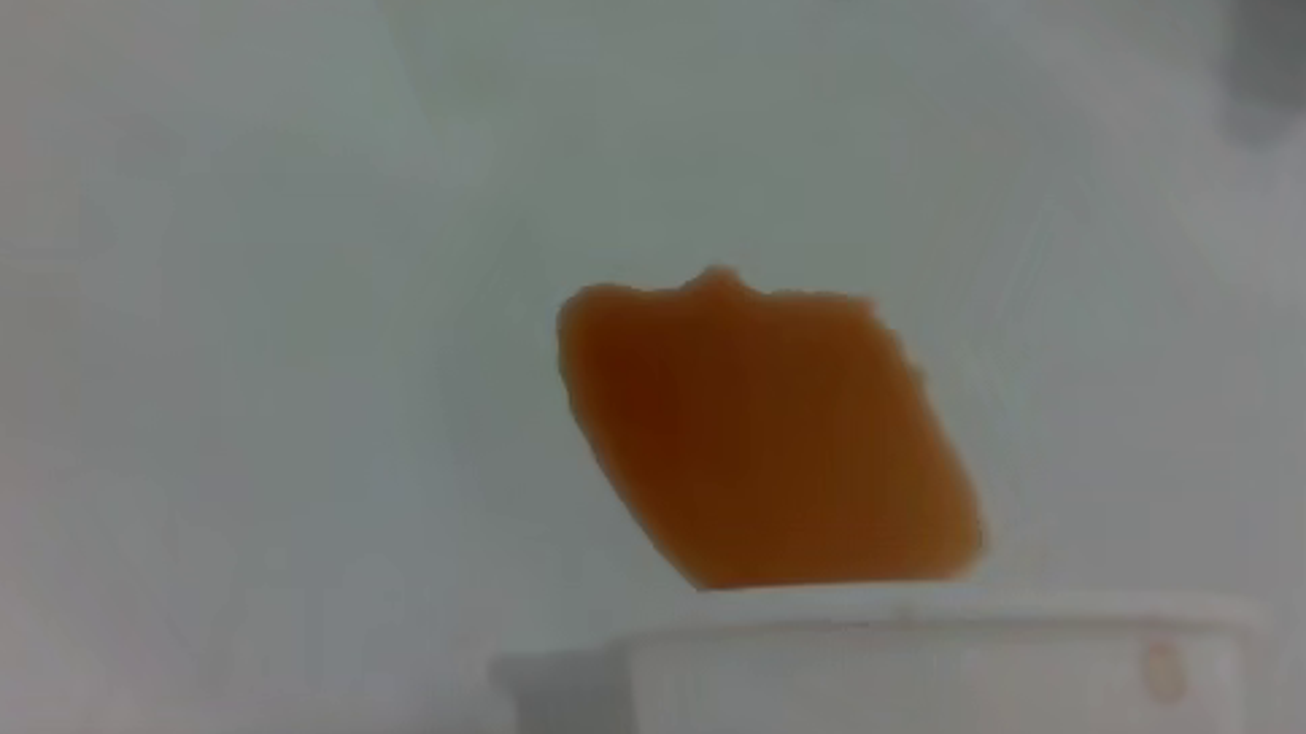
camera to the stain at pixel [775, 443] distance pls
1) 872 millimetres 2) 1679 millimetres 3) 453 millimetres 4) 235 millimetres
4)
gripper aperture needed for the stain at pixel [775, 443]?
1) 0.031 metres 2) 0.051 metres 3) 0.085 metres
2)
